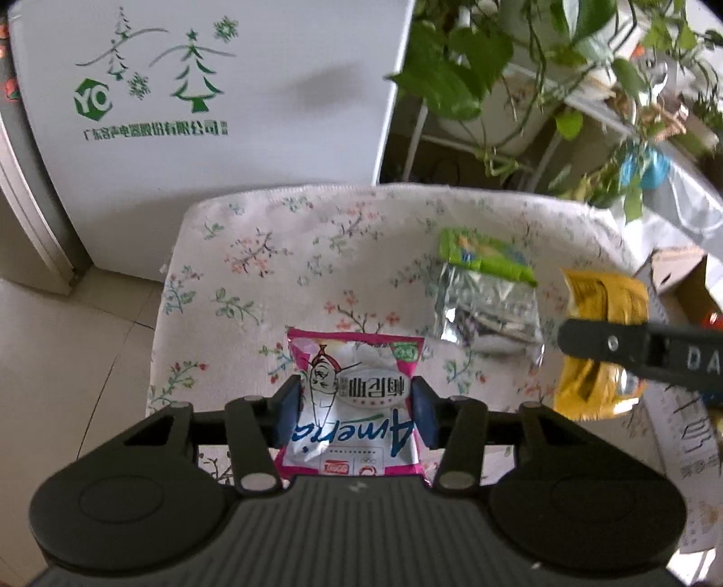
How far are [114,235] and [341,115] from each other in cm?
41.8

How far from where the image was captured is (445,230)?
295 millimetres

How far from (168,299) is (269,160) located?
0.570ft

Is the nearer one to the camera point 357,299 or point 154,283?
point 357,299

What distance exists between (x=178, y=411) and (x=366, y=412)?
79 mm

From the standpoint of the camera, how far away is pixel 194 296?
22.8 cm

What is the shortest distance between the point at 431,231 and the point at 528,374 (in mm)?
158

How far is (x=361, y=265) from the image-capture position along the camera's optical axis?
26.6 cm

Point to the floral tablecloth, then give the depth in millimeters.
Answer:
(316, 253), 269 millimeters

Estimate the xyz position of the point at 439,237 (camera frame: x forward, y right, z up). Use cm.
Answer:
(30.3, 7.6, 6.1)

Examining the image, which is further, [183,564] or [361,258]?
[361,258]

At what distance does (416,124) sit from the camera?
0.50 meters

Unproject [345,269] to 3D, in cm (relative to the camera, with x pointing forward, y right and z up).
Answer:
(26.2, -0.9, 2.6)

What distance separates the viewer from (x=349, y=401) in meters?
0.14

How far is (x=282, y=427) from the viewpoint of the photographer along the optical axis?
0.335 feet

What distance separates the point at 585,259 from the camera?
0.32 metres

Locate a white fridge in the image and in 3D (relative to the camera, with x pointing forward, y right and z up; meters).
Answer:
(204, 90), at (0.246, -0.144, 0.199)

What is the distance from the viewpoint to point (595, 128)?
341 millimetres

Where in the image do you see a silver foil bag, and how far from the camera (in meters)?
(488,307), 0.217 meters

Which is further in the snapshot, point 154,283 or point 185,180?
point 154,283
